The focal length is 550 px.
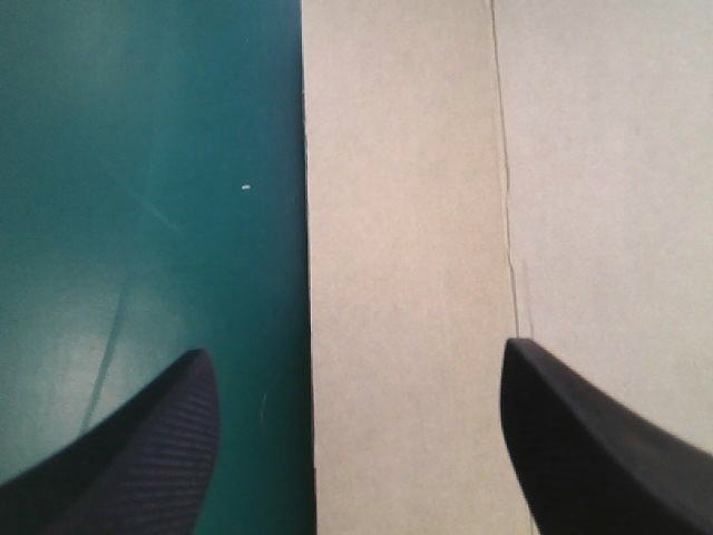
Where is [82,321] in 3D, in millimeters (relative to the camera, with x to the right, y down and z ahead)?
(-123, 37, 254)

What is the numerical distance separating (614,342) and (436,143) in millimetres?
128

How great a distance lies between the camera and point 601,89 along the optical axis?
0.280 meters

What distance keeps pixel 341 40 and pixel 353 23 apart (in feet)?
0.036

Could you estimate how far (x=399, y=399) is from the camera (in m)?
0.255

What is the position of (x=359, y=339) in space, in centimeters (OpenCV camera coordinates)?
(0.3, 4.7, 25.7)

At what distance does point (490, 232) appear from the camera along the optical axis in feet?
0.880

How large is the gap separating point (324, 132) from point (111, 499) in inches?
8.55

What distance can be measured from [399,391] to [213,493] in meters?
0.094

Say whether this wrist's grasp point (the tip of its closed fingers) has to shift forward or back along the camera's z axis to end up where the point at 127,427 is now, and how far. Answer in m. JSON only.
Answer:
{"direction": "back", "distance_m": 0.035}

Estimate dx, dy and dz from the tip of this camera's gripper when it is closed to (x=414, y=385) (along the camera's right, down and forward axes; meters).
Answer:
(0.028, 0.036, 0.136)

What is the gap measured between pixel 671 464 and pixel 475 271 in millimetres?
196

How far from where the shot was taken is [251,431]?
251 millimetres

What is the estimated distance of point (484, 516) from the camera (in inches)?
9.89

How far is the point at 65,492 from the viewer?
69mm

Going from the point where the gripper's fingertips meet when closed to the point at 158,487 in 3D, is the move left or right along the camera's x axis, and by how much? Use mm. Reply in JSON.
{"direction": "left", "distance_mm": 32}

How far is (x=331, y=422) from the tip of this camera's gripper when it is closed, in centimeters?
14.1

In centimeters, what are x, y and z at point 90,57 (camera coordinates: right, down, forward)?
(-12.8, -9.0, 27.3)

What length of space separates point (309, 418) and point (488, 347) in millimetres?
90

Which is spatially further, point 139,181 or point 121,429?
point 139,181

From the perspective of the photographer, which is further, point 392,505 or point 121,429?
point 392,505

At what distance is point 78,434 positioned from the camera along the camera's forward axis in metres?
0.247

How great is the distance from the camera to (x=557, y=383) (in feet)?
0.310

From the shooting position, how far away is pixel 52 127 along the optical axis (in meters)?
0.267
